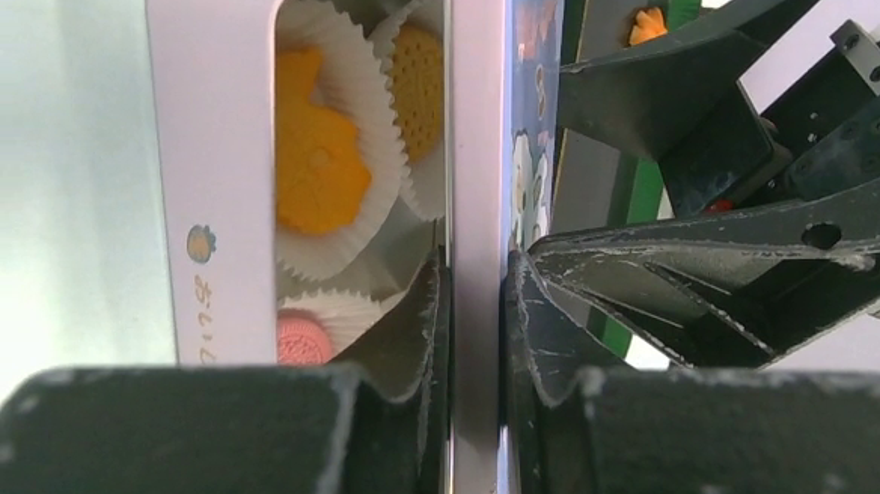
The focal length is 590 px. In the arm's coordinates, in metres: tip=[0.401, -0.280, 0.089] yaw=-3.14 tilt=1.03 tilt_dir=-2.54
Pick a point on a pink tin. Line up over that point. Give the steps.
Pink tin: at (213, 175)
Where the gripper would land: (326, 210)
Offset right in the picture ~ -0.036 m
Offset up in the picture ~ 0.023 m
Picture right, in the arm's axes = (cos(yaw), sin(yaw)) = (cos(-3.14), sin(-3.14)) = (-1.000, -0.002)
Picture up, in the arm's axes = (-sin(yaw), cos(yaw)) = (0.002, -1.000)
Move = offset right * picture right + offset up * picture up = -0.036 * (-1.000, -0.002) + 0.023 * (0.002, -1.000) = (0.036, -0.023) m
New position = tip + move = (0.401, -0.280) + (0.036, -0.023) = (0.437, -0.303) m
Length of the move = sqrt(0.036**2 + (-0.023)**2) = 0.043 m
Lined up before the move (within 0.02 m)? 0.043 >= 0.02, so no
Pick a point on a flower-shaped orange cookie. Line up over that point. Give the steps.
Flower-shaped orange cookie: at (318, 166)
Where the gripper would land: (326, 210)
Offset right in the picture ~ -0.002 m
Offset up in the picture ~ 0.015 m
Picture right, in the arm's axes = (cos(yaw), sin(yaw)) = (cos(-3.14), sin(-3.14)) = (-1.000, -0.002)
Picture up, in the arm's axes = (-sin(yaw), cos(yaw)) = (0.002, -1.000)
Move = offset right * picture right + offset up * picture up = -0.002 * (-1.000, -0.002) + 0.015 * (0.002, -1.000) = (0.002, -0.015) m
New position = tip + move = (0.401, -0.280) + (0.002, -0.015) = (0.403, -0.295) m
Length of the move = sqrt(0.002**2 + (-0.015)**2) = 0.015 m
Lined up before the move (within 0.02 m)? 0.015 < 0.02, so yes
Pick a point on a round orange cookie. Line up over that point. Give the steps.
Round orange cookie: at (418, 91)
Where the gripper would land: (326, 210)
Offset right in the picture ~ 0.049 m
Offset up in the picture ~ 0.028 m
Picture right, in the arm's axes = (cos(yaw), sin(yaw)) = (cos(-3.14), sin(-3.14)) = (-1.000, -0.002)
Picture up, in the arm's axes = (-sin(yaw), cos(yaw)) = (0.002, -1.000)
Move = offset right * picture right + offset up * picture up = 0.049 * (-1.000, -0.002) + 0.028 * (0.002, -1.000) = (-0.049, -0.028) m
New position = tip + move = (0.401, -0.280) + (-0.049, -0.028) = (0.352, -0.308) m
Length of the move = sqrt((-0.049)**2 + (-0.028)**2) = 0.056 m
Lined up before the move (within 0.02 m)? 0.056 >= 0.02, so no
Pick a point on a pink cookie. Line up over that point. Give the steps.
Pink cookie: at (302, 342)
Where the gripper would land: (326, 210)
Offset right in the picture ~ -0.007 m
Offset up in the picture ~ -0.050 m
Picture right, in the arm's axes = (cos(yaw), sin(yaw)) = (cos(-3.14), sin(-3.14)) = (-1.000, -0.002)
Picture up, in the arm's axes = (-sin(yaw), cos(yaw)) = (0.002, -1.000)
Move = offset right * picture right + offset up * picture up = -0.007 * (-1.000, -0.002) + (-0.050) * (0.002, -1.000) = (0.007, 0.050) m
New position = tip + move = (0.401, -0.280) + (0.007, 0.050) = (0.408, -0.230) m
Length of the move = sqrt(0.007**2 + 0.050**2) = 0.050 m
Lined up before the move (within 0.02 m)? 0.050 >= 0.02, so no
